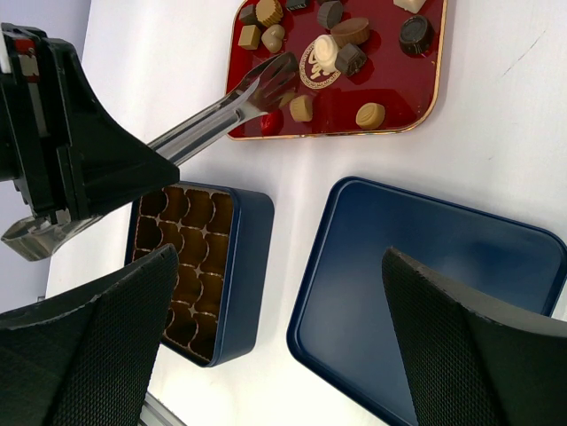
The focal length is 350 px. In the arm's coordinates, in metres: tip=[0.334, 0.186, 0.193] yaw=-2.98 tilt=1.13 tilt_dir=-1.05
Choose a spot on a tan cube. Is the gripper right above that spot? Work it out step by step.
Tan cube: at (251, 35)
Where the gripper would land: (407, 257)
Error right in the image ≈ -0.153 m
Error up in the image ≈ 0.247 m
Image right, in the arm's axes = (cos(yaw), sin(yaw)) = (cos(-2.98), sin(-2.98)) = (-0.987, -0.161)
Image up, in the arm's axes = (-sin(yaw), cos(yaw)) = (0.161, -0.987)
Move = error right · image right + error up · image up = -0.153 · (-0.987, -0.161) + 0.247 · (0.161, -0.987) = (0.191, -0.219) m
New position = tip + move = (0.334, 0.186) + (0.191, -0.219) = (0.525, -0.033) m
Distance to move = √(0.191² + (-0.219)²) = 0.291 m
Lined up (within 0.02 m)? 0.291 ≥ 0.02, so no
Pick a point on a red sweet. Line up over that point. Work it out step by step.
Red sweet: at (272, 122)
Where the gripper would land: (407, 257)
Error right in the image ≈ -0.132 m
Error up in the image ≈ 0.144 m
Image right, in the arm's axes = (cos(yaw), sin(yaw)) = (cos(-2.98), sin(-2.98)) = (-0.987, -0.161)
Image up, in the arm's axes = (-sin(yaw), cos(yaw)) = (0.161, -0.987)
Move = error right · image right + error up · image up = -0.132 · (-0.987, -0.161) + 0.144 · (0.161, -0.987) = (0.153, -0.121) m
New position = tip + move = (0.334, 0.186) + (0.153, -0.121) = (0.487, 0.065) m
Distance to move = √(0.153² + (-0.121)²) = 0.195 m
Lined up to begin with (within 0.02 m)? 0.195 ≥ 0.02, so no
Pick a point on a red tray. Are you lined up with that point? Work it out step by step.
Red tray: at (400, 82)
Where the gripper would land: (407, 257)
Error right in the image ≈ 0.003 m
Error up in the image ≈ 0.153 m
Image right, in the arm's axes = (cos(yaw), sin(yaw)) = (cos(-2.98), sin(-2.98)) = (-0.987, -0.161)
Image up, in the arm's axes = (-sin(yaw), cos(yaw)) = (0.161, -0.987)
Move = error right · image right + error up · image up = 0.003 · (-0.987, -0.161) + 0.153 · (0.161, -0.987) = (0.022, -0.151) m
New position = tip + move = (0.334, 0.186) + (0.022, -0.151) = (0.356, 0.035) m
Distance to move = √(0.022² + (-0.151)²) = 0.153 m
Lined up (within 0.02 m)? 0.153 ≥ 0.02, so no
